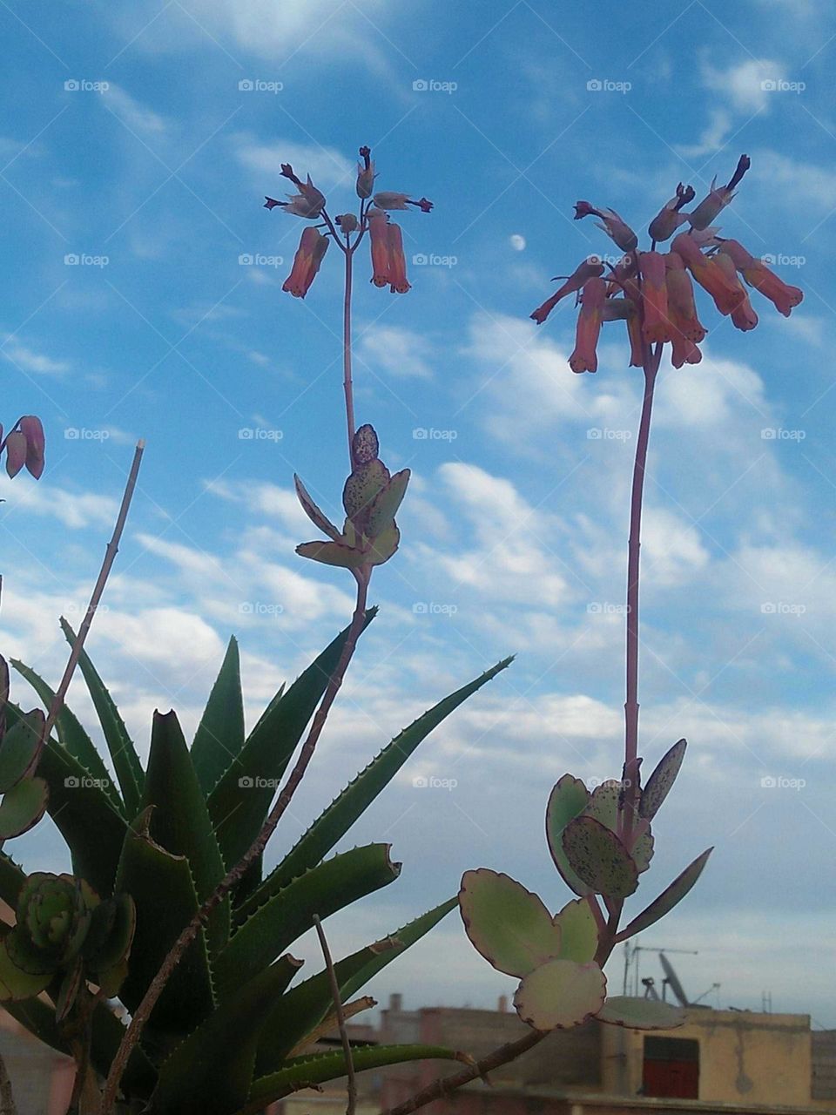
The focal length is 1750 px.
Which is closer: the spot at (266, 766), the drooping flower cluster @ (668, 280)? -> Should be the drooping flower cluster @ (668, 280).
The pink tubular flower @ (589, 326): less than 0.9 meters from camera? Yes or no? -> yes
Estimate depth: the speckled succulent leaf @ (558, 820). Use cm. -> Depth: 53.5 centimeters.
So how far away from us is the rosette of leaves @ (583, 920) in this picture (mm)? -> 513 millimeters.
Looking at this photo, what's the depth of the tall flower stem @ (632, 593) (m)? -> The depth is 0.502 meters.
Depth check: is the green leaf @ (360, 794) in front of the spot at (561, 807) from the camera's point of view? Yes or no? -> no
